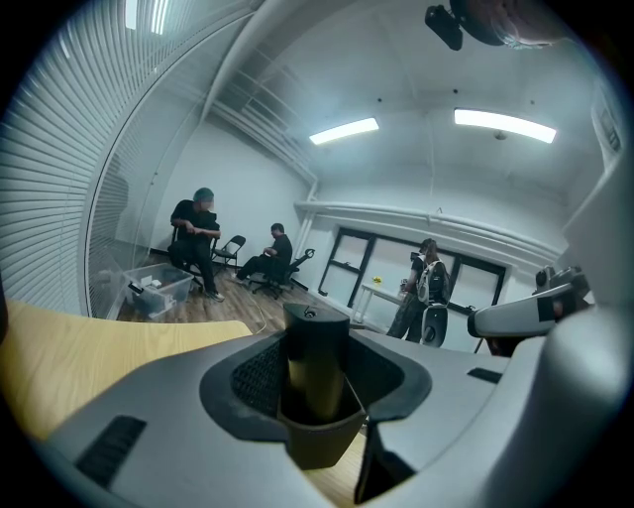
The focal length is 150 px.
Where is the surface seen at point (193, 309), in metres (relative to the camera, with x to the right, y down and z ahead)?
(-1.258, 0.551, 1.226)

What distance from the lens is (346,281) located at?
342.6cm

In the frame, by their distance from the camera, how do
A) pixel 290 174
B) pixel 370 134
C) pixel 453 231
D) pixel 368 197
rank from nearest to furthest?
pixel 453 231 < pixel 370 134 < pixel 368 197 < pixel 290 174

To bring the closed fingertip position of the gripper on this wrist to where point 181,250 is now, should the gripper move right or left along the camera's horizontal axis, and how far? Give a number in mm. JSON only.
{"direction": "left", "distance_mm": 1577}

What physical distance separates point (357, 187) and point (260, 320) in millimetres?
3265

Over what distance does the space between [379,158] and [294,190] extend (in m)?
2.259

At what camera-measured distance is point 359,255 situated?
337.7 centimetres

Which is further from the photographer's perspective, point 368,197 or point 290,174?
point 290,174

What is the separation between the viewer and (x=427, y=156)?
2.122 metres

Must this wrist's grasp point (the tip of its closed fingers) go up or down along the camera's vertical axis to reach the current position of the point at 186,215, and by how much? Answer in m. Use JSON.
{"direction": "up", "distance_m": 0.516}

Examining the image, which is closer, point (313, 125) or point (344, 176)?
point (313, 125)

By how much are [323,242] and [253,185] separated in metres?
2.143

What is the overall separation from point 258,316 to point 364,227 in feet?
9.052

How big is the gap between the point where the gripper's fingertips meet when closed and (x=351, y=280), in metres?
3.382

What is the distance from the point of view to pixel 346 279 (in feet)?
11.275

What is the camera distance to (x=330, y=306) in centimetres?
318.7

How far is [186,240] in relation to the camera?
56.64 inches

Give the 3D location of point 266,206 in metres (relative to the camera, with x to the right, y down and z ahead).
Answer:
(-1.188, -1.151, 3.372)

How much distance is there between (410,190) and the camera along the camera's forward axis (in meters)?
2.498

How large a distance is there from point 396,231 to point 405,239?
0.957ft

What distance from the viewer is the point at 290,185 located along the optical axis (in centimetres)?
371.1

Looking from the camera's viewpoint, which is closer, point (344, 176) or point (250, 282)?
point (250, 282)

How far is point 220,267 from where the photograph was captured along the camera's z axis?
2.563 meters

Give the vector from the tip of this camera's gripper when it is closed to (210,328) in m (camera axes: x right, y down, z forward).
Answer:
(-0.259, 0.121, 0.178)

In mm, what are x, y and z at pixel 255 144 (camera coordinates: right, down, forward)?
(-1389, -2494, 2774)

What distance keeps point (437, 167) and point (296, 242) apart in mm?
3678

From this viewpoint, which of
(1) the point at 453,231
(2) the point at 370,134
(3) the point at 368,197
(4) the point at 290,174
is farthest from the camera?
(4) the point at 290,174
